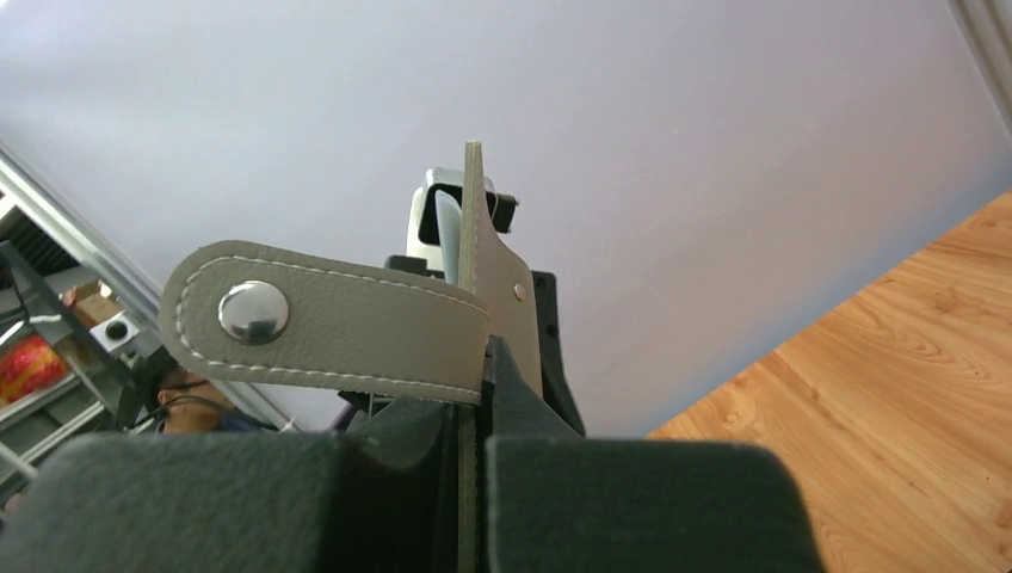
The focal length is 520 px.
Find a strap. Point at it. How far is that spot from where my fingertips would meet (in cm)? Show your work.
Where the fingertips would meet: at (480, 351), depth ~ 14.9 cm
Strap: at (384, 334), depth ~ 8.4 cm
Ahead = object depth - fingertip depth = 8.4 - 14.9 = -6.5 cm
Right of the fingertips ~ -1.3 cm
Down from the fingertips ~ -1.1 cm
Straight-line distance = sqrt(ahead**2 + right**2 + down**2) = sqrt((-6.5)**2 + (-1.3)**2 + (-1.1)**2) = 6.7 cm
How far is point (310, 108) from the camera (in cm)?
62.4
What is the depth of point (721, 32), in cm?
60.9
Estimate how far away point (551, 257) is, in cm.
68.1
